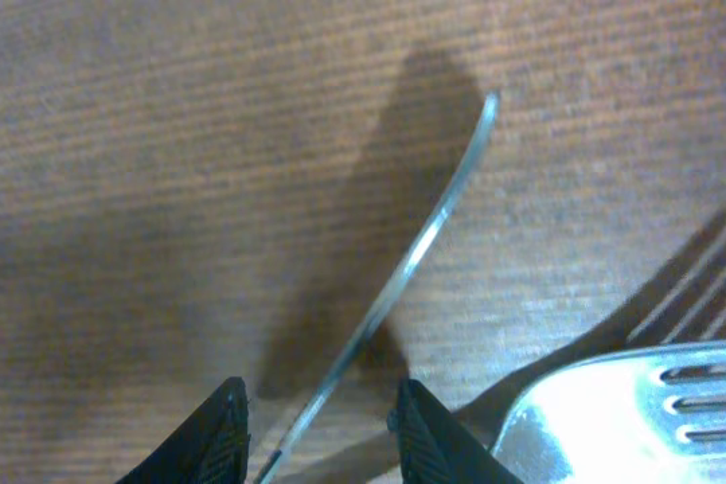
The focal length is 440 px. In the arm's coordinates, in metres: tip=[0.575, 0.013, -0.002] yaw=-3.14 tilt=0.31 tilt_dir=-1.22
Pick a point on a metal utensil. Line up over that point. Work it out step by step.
Metal utensil: pixel (635, 417)
Going straight down, the gripper lands at: (320, 390)
Error right in the image ≈ 0.066 m
Error up in the image ≈ -0.001 m
Image right, in the arm's axes = (cos(yaw), sin(yaw)) = (cos(-3.14), sin(-3.14)) = (-1.000, -0.002)
Image up, in the arm's axes = (-sin(yaw), cos(yaw)) = (0.002, -1.000)
Move = error right × image right + error up × image up = 0.066 × (-1.000, -0.002) + (-0.001) × (0.002, -1.000) = (-0.066, 0.001) m
Target = tip + move = (0.575, 0.013) + (-0.066, 0.001) = (0.509, 0.014) m
Length of the move = √((-0.066)² + 0.001²) = 0.066 m
Lined up before moving (within 0.02 m)? 0.066 ≥ 0.02, so no
